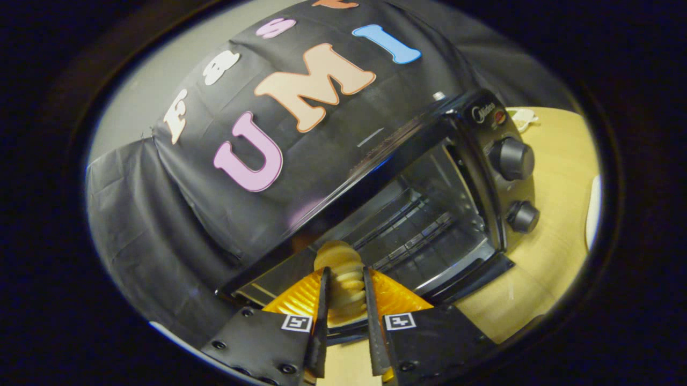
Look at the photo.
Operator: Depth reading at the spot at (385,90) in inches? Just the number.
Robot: 18.8
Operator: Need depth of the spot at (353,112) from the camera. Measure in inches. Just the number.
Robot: 20.2
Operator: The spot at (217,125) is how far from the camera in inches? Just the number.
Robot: 20.4
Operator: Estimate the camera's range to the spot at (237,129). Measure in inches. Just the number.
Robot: 20.8
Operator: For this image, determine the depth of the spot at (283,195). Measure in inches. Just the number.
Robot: 25.4
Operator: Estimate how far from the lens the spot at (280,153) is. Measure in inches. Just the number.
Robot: 22.5
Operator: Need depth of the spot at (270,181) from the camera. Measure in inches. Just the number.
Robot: 24.4
